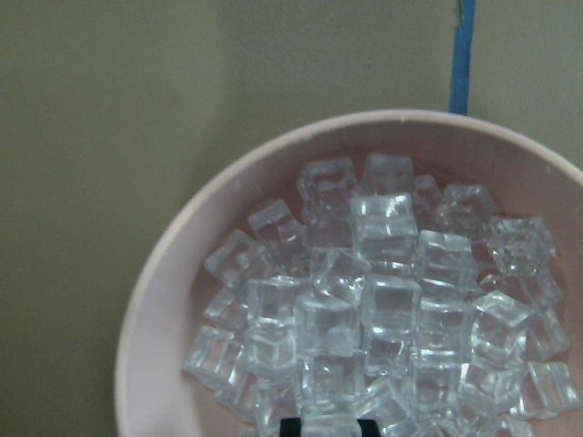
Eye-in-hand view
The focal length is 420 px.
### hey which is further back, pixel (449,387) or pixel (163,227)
Pixel (163,227)

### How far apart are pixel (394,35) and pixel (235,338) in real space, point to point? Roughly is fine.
18 cm

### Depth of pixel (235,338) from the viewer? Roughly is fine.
20 cm

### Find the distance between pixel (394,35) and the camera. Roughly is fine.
23 cm

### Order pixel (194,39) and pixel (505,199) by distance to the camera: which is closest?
Pixel (505,199)

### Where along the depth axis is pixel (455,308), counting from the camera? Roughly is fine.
18 cm

